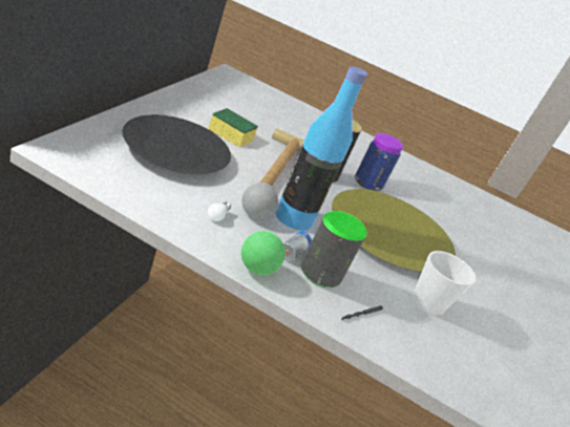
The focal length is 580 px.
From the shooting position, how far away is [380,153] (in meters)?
1.264

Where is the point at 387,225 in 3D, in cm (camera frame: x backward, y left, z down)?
(-120.6, -20.8, 2.4)

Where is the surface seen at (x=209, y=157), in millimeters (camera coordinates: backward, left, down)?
(-1177, 153, -113)

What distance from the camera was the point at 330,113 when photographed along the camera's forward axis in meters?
0.985

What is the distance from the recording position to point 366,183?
1302 millimetres

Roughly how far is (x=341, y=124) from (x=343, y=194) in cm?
26.5

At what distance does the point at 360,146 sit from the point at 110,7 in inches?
27.03

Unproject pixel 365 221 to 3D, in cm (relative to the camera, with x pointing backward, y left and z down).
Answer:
(-118.6, -16.1, 1.7)

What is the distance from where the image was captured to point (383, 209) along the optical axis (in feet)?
4.106

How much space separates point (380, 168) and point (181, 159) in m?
0.432

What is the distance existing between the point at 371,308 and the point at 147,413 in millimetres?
1011

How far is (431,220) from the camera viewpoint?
4.130 ft

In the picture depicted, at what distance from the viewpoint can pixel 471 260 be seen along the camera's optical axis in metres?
1.211

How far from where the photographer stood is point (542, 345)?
104.9 cm

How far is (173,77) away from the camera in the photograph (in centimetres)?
152.9

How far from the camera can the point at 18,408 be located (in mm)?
1548
